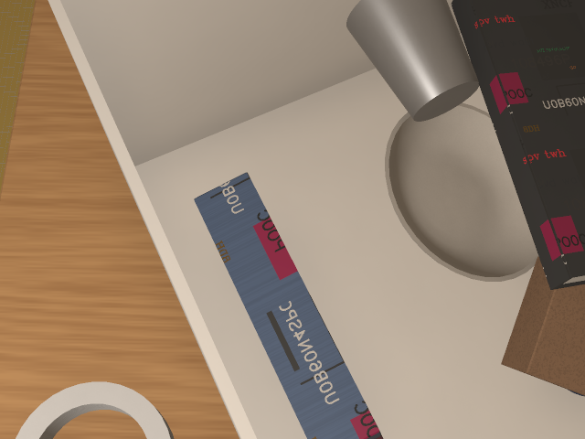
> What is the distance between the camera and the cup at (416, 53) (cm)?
45.9 centimeters
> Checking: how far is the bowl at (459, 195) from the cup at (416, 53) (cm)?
10.7 centimeters
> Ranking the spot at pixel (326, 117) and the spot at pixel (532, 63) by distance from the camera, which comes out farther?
the spot at pixel (326, 117)
